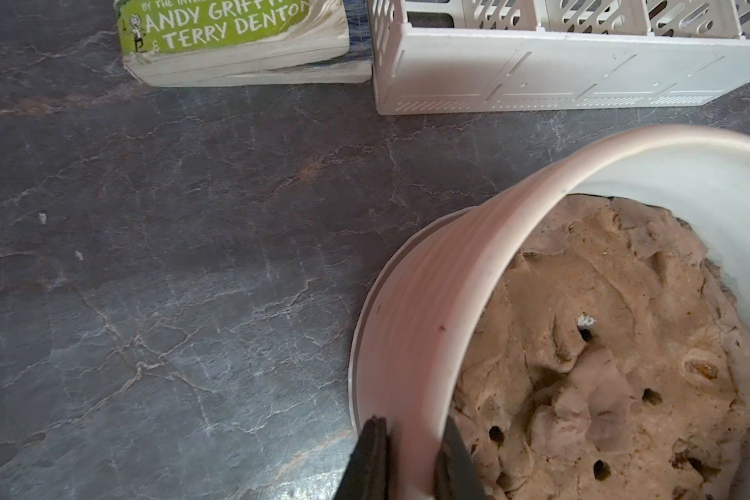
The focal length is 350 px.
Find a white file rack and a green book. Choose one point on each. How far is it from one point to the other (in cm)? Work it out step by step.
White file rack: pixel (563, 69), depth: about 24.2 cm
Green book: pixel (231, 4), depth: about 21.0 cm
Offset across the image: about 21.3 cm
Depth offset = 24.2 - 21.0 = 3.2 cm
Straight-line distance = sqrt(offset across the image^2 + depth offset^2) = sqrt(21.3^2 + 3.2^2) = 21.5 cm
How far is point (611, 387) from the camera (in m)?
0.126
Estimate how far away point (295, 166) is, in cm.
24.9
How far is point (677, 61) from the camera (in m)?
0.254
